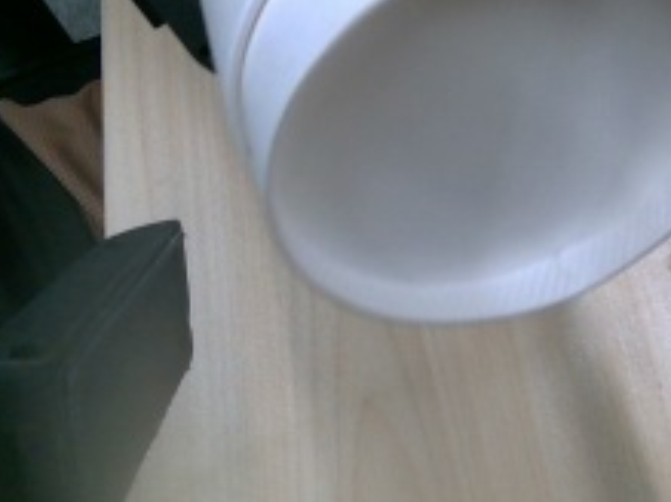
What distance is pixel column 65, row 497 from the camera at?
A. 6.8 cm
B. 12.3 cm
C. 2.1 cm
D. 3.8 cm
A. 6.8 cm
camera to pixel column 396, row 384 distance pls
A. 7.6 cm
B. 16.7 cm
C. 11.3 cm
B. 16.7 cm
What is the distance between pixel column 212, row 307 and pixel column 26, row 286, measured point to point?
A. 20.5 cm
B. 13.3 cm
B. 13.3 cm
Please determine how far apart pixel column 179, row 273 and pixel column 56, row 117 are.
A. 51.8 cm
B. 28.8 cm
B. 28.8 cm
